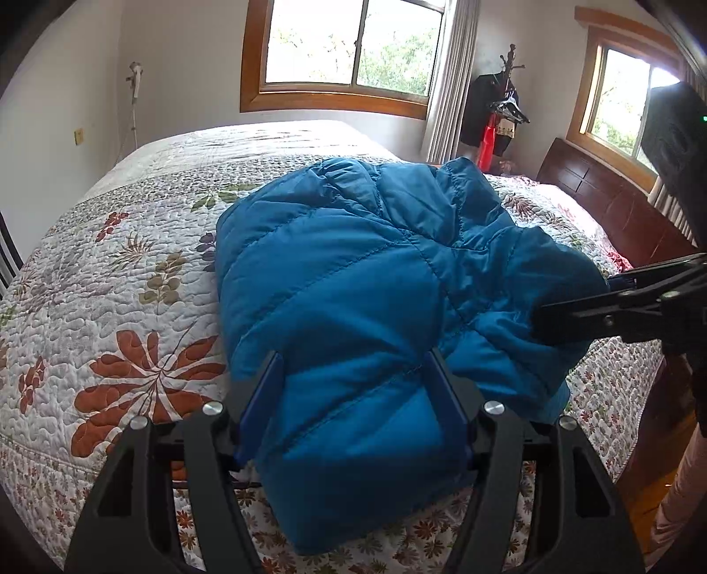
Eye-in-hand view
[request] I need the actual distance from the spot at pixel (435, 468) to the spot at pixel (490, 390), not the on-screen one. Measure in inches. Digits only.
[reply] 1.6
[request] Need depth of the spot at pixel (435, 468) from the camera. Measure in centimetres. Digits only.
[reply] 8.9
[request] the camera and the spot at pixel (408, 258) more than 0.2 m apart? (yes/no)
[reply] No
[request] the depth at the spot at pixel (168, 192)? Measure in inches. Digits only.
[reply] 16.7
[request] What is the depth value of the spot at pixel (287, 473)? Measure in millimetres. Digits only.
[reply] 90
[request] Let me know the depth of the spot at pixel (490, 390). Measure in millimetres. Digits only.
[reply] 103
